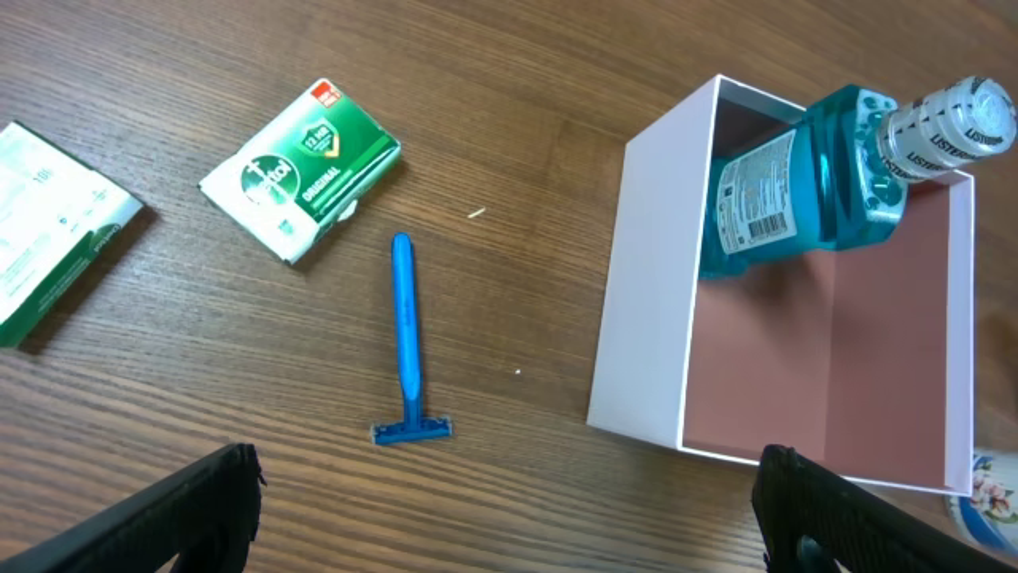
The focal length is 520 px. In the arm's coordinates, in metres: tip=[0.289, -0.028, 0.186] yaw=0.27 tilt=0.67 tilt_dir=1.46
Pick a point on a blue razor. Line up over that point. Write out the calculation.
Blue razor: at (419, 428)
Where the gripper would land: (404, 405)
Error right in the image ≈ 0.009 m
Error up in the image ≈ -0.013 m
Image right, in the arm's axes = (cos(yaw), sin(yaw)) = (cos(0.27), sin(0.27)) = (0.964, 0.267)
Image up, in the arm's axes = (-sin(yaw), cos(yaw)) = (-0.267, 0.964)
Move = error right × image right + error up × image up = 0.009 × (0.964, 0.267) + (-0.013) × (-0.267, 0.964) = (0.012, -0.010) m
Target = tip + move = (0.289, -0.028) + (0.012, -0.010) = (0.301, -0.038) m
Distance to move = √(0.012² + (-0.010)²) = 0.016 m
Lined up already (within 0.02 m)? 0.016 < 0.02, so yes
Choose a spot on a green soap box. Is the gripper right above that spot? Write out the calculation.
Green soap box: at (295, 177)
Where the gripper would land: (404, 405)
Error right in the image ≈ -0.061 m
Error up in the image ≈ 0.113 m
Image right, in the arm's axes = (cos(yaw), sin(yaw)) = (cos(0.27), sin(0.27)) = (0.964, 0.267)
Image up, in the arm's axes = (-sin(yaw), cos(yaw)) = (-0.267, 0.964)
Move = error right × image right + error up × image up = -0.061 × (0.964, 0.267) + 0.113 × (-0.267, 0.964) = (-0.089, 0.093) m
Target = tip + move = (0.289, -0.028) + (-0.089, 0.093) = (0.200, 0.065) m
Distance to move = √((-0.089)² + 0.093²) = 0.129 m
Lined up (within 0.02 m)? 0.129 ≥ 0.02, so no
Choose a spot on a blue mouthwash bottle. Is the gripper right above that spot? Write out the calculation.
Blue mouthwash bottle: at (807, 193)
Where the gripper would land: (404, 405)
Error right in the image ≈ 0.184 m
Error up in the image ≈ 0.108 m
Image right, in the arm's axes = (cos(yaw), sin(yaw)) = (cos(0.27), sin(0.27)) = (0.964, 0.267)
Image up, in the arm's axes = (-sin(yaw), cos(yaw)) = (-0.267, 0.964)
Move = error right × image right + error up × image up = 0.184 × (0.964, 0.267) + 0.108 × (-0.267, 0.964) = (0.149, 0.153) m
Target = tip + move = (0.289, -0.028) + (0.149, 0.153) = (0.438, 0.125) m
Distance to move = √(0.149² + 0.153²) = 0.214 m
Lined up (within 0.02 m)? 0.214 ≥ 0.02, so no
